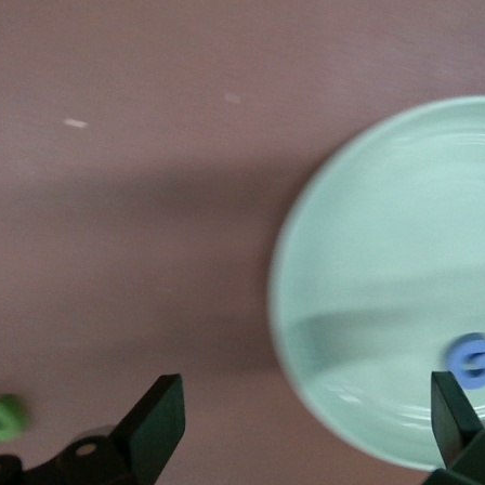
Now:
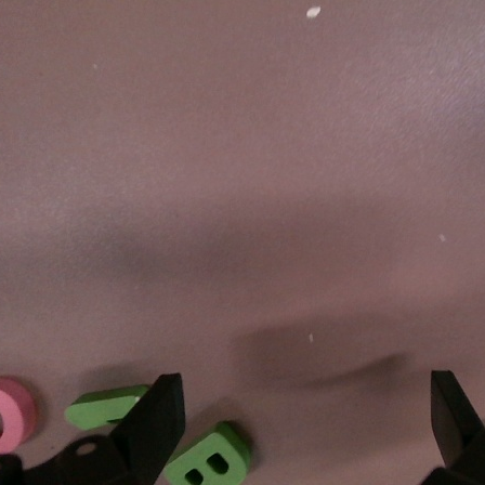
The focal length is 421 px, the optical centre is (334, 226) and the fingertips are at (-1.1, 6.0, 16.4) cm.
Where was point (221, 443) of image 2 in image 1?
out of view
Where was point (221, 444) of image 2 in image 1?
out of view
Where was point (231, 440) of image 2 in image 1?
[5, 408]
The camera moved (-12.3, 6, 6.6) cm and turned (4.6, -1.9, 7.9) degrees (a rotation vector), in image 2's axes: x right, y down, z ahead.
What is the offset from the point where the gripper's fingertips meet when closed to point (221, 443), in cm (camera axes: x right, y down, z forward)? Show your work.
Match in image 1: out of view, so can't triangulate
Depth by eye ~ 16.9 cm
Right of the camera = (x - centre x) * depth / focal length = (221 - 334) * 16.9 / 421 = -4.5 cm
Down from the camera = (y - centre y) * depth / focal length = (443 - 226) * 16.9 / 421 = 8.7 cm
From the fingertips = (right, down, depth) - fingertips = (-4.5, 8.7, 16.9) - (-1.1, 6.0, 16.4) = (-3.4, 2.7, 0.5) cm
If I closed now, would that point be between the fingertips? no
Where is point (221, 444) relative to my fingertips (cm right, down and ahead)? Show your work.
Match in image 1: out of view, so can't triangulate
Depth by eye ~ 16.9 cm
Right of the camera = (x - centre x) * depth / focal length = (221 - 334) * 16.9 / 421 = -4.5 cm
Down from the camera = (y - centre y) * depth / focal length = (444 - 226) * 16.9 / 421 = 8.8 cm
From the fingertips = (right, down, depth) - fingertips = (-4.5, 8.8, 16.9) - (-1.1, 6.0, 16.4) = (-3.4, 2.8, 0.5) cm
If I closed now, would that point be between the fingertips? no
